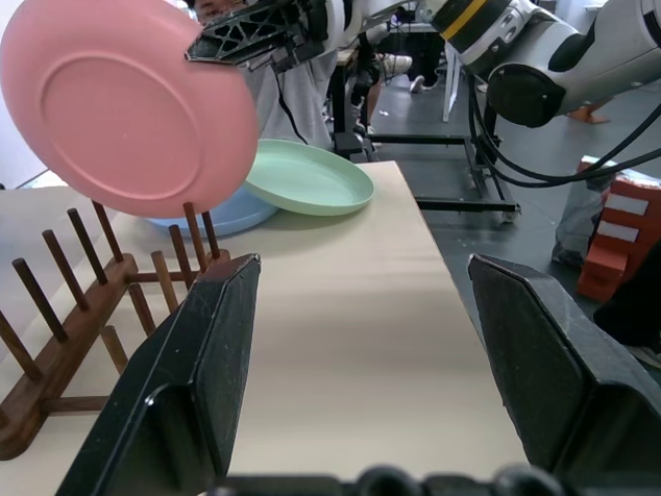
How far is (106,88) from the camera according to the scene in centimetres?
29.2

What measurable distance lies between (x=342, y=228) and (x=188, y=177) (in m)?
0.20

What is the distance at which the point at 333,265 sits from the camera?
1.397 feet

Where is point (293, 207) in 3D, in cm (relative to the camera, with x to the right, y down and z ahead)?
(-4.2, -4.5, 46.8)

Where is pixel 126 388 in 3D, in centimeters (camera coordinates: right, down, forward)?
(-3.0, 2.1, 6.0)

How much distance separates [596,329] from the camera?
0.220ft

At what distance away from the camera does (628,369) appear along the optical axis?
0.06 meters

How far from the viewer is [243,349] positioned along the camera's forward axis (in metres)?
0.08

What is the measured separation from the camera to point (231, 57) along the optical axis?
0.28 meters

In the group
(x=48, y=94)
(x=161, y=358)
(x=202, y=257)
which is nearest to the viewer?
(x=161, y=358)

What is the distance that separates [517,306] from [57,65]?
1.090ft

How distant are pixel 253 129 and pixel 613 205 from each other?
48.84 inches

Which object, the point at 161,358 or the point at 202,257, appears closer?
the point at 161,358

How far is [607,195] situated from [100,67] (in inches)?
52.26

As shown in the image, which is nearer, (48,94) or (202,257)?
(48,94)

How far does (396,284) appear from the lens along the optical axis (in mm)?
392

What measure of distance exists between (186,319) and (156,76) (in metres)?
0.27

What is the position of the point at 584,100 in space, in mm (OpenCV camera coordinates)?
(190, -111, 305)

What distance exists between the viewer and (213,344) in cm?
6.7

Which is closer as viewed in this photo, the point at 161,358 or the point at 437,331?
the point at 161,358

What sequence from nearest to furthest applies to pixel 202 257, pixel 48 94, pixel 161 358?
pixel 161 358, pixel 48 94, pixel 202 257

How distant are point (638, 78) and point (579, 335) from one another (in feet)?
0.98

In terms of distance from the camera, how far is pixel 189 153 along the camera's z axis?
1.054 feet
